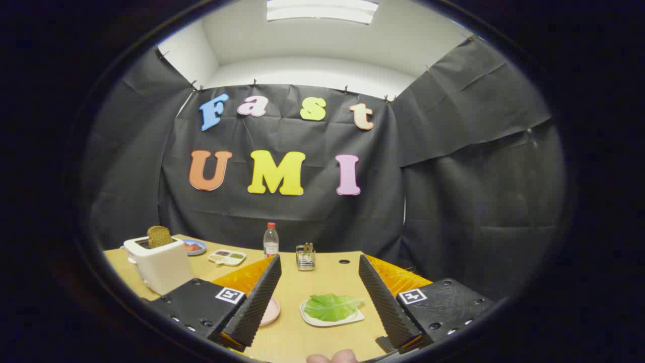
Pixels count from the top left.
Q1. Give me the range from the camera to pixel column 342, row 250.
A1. 1027 millimeters

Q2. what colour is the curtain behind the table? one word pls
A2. Black

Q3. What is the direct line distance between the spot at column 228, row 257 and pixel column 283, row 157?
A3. 767 millimeters

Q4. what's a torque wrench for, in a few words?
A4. tightening bolts to a set torque

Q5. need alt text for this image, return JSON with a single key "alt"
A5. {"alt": "Fisheye view of a two-jaw gripper over a table with a toaster, a bottle and a plate of green leaves, with colourful letters on the dark backdrop"}

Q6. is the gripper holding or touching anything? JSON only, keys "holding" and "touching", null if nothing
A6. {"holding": null, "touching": null}

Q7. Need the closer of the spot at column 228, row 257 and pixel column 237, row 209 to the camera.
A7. the spot at column 228, row 257

